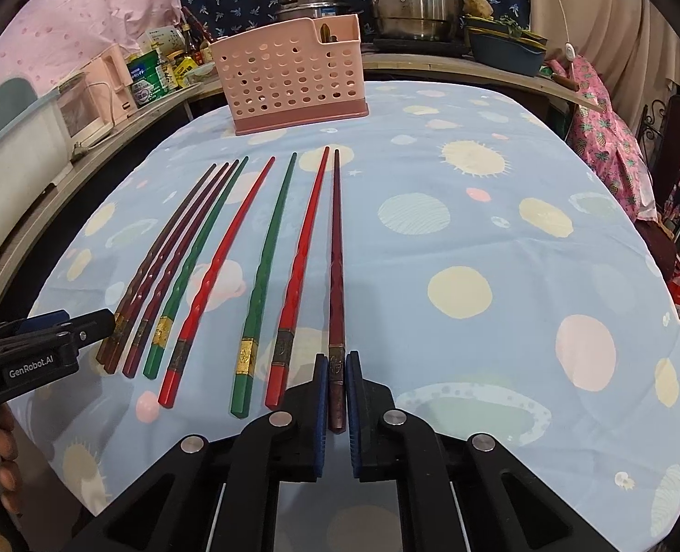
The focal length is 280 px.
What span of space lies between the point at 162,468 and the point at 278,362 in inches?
3.35

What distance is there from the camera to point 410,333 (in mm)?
134

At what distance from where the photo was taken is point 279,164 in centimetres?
26.2

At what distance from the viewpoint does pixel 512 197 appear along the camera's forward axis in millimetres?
190

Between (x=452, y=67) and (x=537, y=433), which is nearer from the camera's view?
(x=537, y=433)

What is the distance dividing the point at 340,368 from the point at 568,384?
0.117m

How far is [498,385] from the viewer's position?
109 mm

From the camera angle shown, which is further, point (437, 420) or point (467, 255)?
point (467, 255)

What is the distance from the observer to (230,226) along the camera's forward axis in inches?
7.87

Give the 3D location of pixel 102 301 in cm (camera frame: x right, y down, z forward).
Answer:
(-20.4, 1.8, 18.2)

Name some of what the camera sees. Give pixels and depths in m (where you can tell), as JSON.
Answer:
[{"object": "holder", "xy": [290, 85], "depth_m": 0.297}, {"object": "blue tub", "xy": [505, 52]}]

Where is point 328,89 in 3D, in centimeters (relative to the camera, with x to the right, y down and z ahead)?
(-1.4, -23.6, 30.4)

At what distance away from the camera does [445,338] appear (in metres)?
0.129

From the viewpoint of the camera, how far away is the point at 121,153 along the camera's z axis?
0.453 m

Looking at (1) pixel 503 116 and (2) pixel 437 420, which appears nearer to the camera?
(2) pixel 437 420

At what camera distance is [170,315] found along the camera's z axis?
15.8cm

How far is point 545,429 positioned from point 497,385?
34 millimetres

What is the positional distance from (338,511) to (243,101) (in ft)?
1.387
